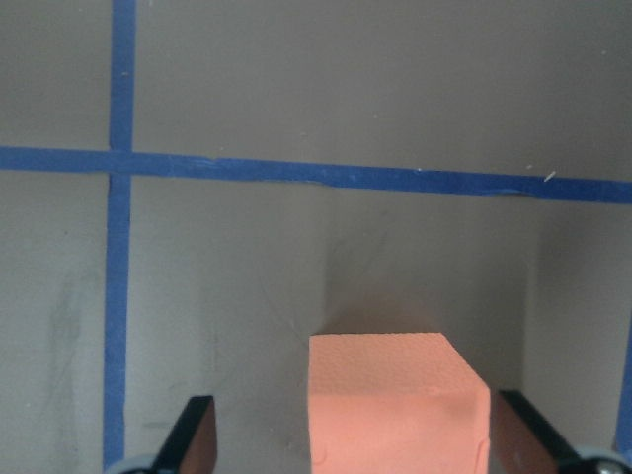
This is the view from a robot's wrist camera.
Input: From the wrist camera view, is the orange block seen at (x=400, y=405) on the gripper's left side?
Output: No
